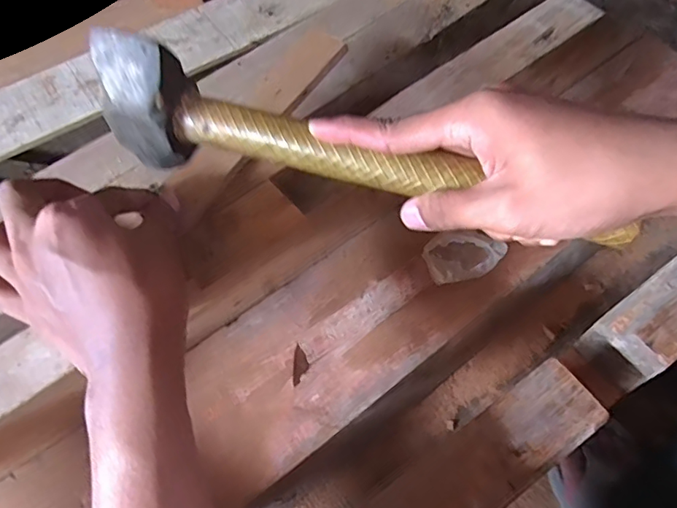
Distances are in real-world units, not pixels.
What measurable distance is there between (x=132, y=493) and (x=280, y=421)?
6.57 inches

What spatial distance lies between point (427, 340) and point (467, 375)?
0.067 metres

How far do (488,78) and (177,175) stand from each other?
11.16 inches

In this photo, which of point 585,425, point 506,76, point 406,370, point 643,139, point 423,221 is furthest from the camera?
point 506,76

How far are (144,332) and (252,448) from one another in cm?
15.2

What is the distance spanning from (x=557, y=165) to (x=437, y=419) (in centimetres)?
25.9

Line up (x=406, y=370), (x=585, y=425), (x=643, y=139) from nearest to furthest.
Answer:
(x=643, y=139) → (x=585, y=425) → (x=406, y=370)

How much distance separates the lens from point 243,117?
0.298m

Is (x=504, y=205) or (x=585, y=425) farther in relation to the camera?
(x=585, y=425)

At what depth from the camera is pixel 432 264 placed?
436 millimetres

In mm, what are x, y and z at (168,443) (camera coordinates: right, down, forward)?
(-79, 88, 244)

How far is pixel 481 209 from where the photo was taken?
0.257m

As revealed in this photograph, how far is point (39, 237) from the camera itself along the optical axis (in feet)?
0.915

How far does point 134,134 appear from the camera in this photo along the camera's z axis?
0.308 metres

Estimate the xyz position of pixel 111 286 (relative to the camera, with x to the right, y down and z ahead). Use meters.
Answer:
(-0.117, 0.017, 0.271)

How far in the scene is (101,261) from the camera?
0.897 ft

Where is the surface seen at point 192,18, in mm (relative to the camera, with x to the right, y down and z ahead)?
(-200, -323, 722)

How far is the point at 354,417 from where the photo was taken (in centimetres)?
37.9

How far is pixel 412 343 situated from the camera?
1.330 feet

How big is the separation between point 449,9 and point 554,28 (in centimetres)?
9.9

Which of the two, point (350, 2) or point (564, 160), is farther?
point (350, 2)

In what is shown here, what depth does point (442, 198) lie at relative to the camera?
27.4 cm

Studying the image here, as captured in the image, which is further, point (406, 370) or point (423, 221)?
point (406, 370)
